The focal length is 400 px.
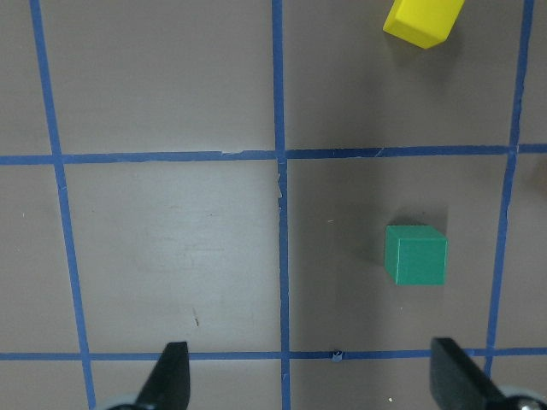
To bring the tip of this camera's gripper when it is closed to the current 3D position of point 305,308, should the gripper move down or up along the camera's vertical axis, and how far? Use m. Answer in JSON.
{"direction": "down", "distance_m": 0.061}

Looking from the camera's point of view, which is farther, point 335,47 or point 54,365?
point 54,365

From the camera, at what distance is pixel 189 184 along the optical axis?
428mm

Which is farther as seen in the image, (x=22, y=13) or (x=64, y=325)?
(x=64, y=325)

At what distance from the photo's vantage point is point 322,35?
391 mm

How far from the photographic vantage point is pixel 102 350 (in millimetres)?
475

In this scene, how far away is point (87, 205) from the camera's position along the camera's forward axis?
0.435 metres

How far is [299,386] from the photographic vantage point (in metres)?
0.481

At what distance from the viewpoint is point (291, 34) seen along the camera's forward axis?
392 mm

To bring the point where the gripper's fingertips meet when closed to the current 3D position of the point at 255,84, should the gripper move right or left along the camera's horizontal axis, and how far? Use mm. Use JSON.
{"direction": "left", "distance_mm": 33}

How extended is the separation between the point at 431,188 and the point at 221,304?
0.874 feet

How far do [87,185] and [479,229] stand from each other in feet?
1.406

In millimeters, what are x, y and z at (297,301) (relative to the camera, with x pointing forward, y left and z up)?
(456, -25, -109)

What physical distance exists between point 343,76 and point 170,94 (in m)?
0.177

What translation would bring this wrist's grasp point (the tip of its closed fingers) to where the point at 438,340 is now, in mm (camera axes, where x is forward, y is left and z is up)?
(-19, -46, 10)

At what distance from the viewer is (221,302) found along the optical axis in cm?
45.8

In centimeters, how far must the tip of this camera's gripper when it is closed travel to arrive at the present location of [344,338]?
32.7

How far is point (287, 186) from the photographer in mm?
426

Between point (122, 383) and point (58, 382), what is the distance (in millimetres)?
80

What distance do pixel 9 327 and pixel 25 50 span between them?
0.317m

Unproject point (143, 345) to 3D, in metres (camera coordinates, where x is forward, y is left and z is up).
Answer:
(0.472, 0.158, -0.166)

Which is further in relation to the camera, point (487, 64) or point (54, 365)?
point (54, 365)

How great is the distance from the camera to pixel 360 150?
416 mm

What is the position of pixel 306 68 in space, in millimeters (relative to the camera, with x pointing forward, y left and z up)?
(399, -31, 139)

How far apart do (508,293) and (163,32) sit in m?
0.466
